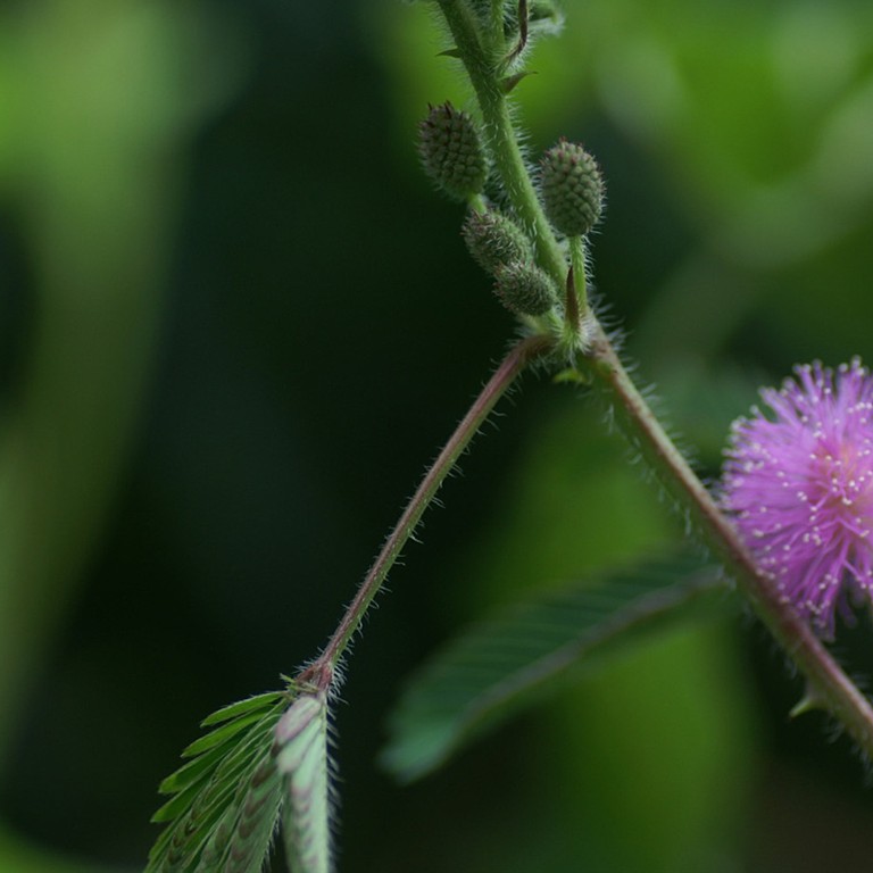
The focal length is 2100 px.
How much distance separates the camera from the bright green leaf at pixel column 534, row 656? 16.6 centimetres.
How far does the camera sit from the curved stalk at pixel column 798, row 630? 12.8 centimetres.
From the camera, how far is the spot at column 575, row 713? 24.4 centimetres.
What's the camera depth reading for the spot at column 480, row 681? 17.1 centimetres.
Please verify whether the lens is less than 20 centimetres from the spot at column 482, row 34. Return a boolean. True
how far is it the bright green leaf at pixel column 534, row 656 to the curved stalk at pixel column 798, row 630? 4.2 centimetres.
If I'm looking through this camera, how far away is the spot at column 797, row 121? 25.7 centimetres.
